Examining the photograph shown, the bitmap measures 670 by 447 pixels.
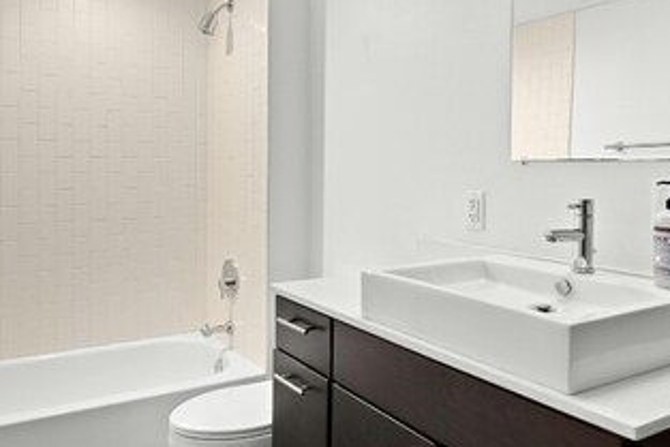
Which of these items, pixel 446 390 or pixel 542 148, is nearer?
pixel 446 390

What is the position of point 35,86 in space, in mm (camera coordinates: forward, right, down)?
(2999, -1396, -640)

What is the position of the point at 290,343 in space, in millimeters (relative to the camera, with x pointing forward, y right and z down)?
(1875, -129, 338)

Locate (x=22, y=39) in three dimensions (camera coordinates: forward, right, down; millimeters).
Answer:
(2957, -1441, -851)

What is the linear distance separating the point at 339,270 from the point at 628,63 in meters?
1.43

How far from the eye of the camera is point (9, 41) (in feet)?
9.61

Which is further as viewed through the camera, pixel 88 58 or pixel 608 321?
pixel 88 58

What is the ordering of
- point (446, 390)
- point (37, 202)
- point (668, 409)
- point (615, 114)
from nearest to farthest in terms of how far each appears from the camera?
point (668, 409) → point (446, 390) → point (615, 114) → point (37, 202)

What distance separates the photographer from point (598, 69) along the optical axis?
1631 mm

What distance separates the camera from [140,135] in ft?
10.7

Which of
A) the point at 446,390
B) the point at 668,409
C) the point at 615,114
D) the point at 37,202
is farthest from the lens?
the point at 37,202

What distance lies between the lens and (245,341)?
10.1ft

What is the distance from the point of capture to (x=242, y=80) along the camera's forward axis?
3.04 meters

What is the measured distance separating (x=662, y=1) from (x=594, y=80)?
9.2 inches

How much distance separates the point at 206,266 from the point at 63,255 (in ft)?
2.35

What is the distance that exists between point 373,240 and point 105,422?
123cm

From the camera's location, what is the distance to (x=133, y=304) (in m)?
3.32

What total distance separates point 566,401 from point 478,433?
8.9 inches

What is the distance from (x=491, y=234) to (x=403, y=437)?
2.48 ft

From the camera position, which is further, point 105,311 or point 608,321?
point 105,311

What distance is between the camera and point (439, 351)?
1.29m

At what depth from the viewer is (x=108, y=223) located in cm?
322

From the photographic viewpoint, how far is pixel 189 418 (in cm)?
219
